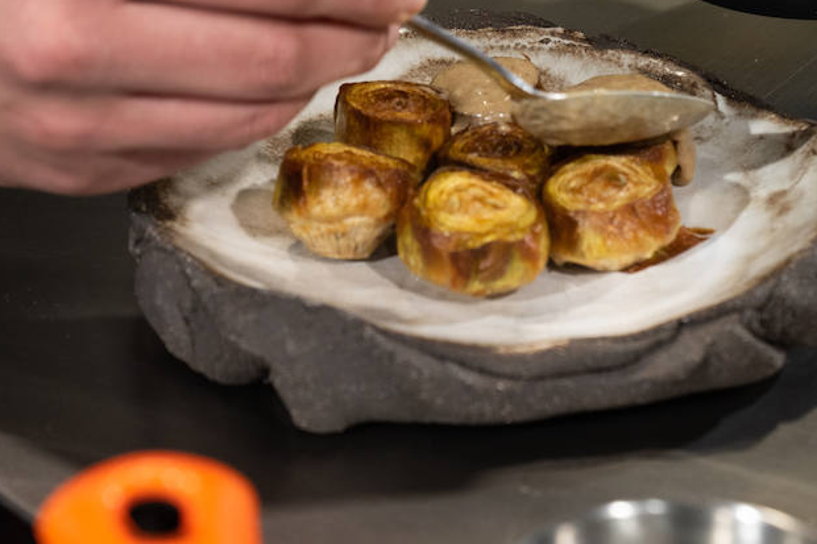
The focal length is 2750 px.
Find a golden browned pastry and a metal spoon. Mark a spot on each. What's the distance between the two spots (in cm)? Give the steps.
Golden browned pastry: at (472, 235), depth ≈ 67.2 cm
Metal spoon: at (530, 100), depth ≈ 71.3 cm
Gap in the image plane ≈ 3.4 cm
Depth gap = 71.3 − 67.2 = 4.1 cm
Straight-line distance = √(gap in the image plane² + depth gap²) = √(3.4² + 4.1²) = 5.3 cm
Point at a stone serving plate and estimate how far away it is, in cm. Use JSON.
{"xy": [538, 324], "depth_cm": 67.2}
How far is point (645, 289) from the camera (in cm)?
68.3
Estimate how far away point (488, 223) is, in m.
0.676
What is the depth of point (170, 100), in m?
0.654
